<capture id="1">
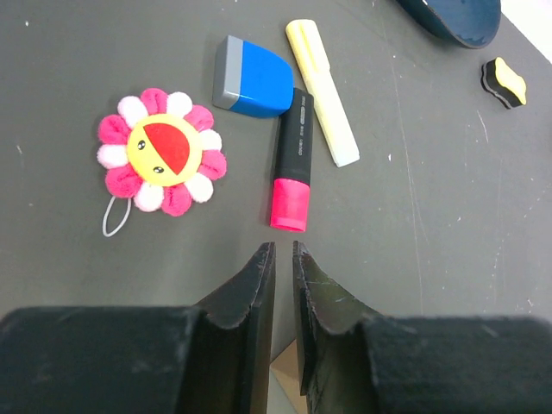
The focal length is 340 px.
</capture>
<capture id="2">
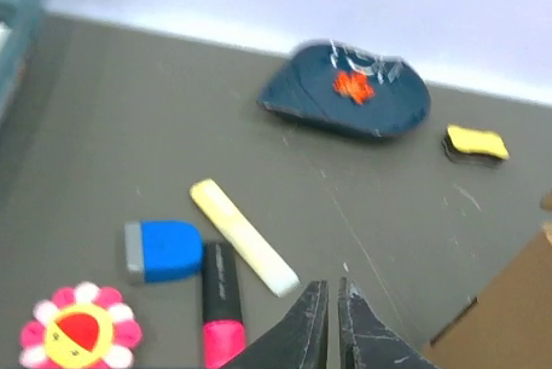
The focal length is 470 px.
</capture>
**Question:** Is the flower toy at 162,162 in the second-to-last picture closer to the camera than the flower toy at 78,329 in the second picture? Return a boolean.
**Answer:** True

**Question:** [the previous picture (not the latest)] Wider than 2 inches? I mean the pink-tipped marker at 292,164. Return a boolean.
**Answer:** False

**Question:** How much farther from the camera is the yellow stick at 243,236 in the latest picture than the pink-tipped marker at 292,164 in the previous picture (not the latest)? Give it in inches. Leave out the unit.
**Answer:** 5.6

